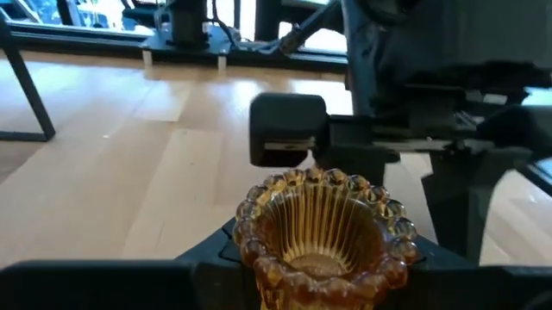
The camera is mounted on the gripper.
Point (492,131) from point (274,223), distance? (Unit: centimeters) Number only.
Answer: 16.1
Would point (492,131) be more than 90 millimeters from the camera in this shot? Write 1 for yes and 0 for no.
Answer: 1
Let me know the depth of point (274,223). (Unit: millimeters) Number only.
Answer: 86
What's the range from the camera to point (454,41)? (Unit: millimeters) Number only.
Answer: 112
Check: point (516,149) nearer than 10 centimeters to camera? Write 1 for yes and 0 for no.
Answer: 0
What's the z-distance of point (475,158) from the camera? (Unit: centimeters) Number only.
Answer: 15.7
